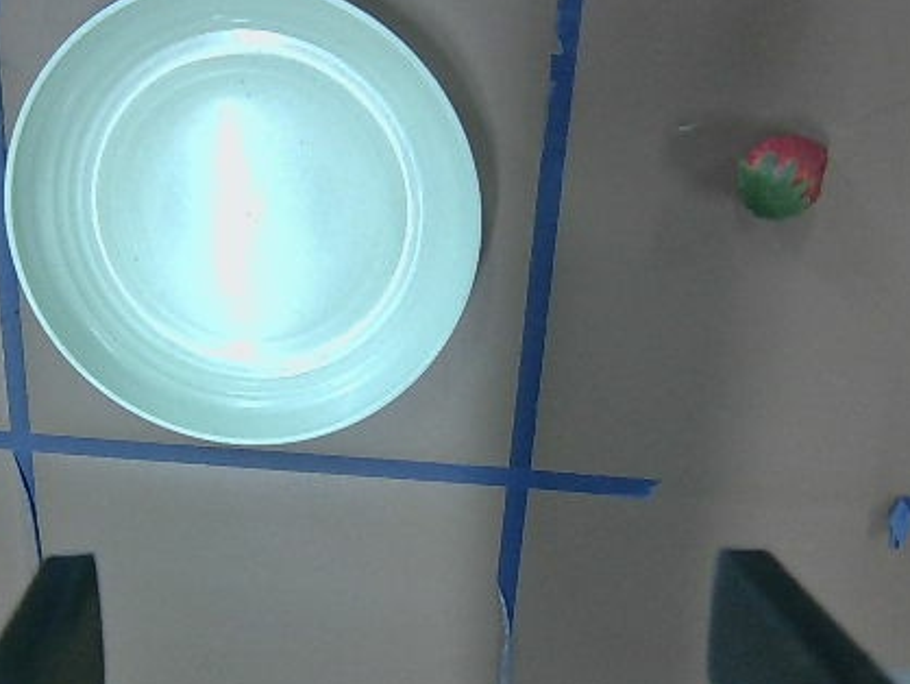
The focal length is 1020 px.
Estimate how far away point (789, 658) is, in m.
0.119
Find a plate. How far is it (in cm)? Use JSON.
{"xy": [242, 210], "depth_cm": 43.4}
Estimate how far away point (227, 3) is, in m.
0.393
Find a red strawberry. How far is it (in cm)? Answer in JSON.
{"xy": [780, 173], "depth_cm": 38.5}
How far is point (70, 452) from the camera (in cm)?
49.1
